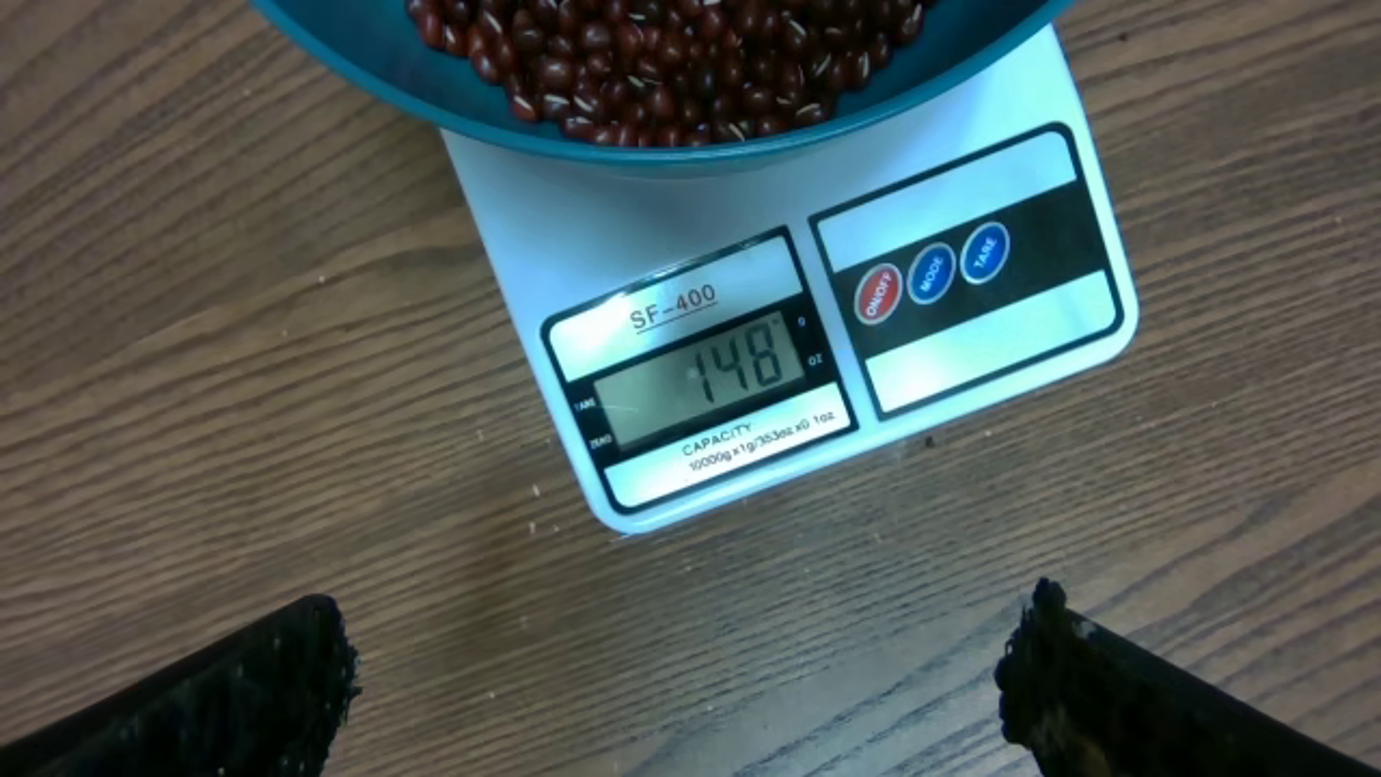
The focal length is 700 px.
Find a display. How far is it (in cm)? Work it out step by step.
Pixel: (713, 378)
Edges: (607, 414), (790, 343)
Apparent size = √((790 - 607)² + (414 - 343)²) = 196 px
Real size ≈ 5.1 cm
Depth = focal length · real size / apparent size = 700 · 5.1 / 196 = 18.2 cm
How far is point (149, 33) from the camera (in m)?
0.204
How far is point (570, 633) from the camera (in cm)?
20.3
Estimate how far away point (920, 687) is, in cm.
20.0
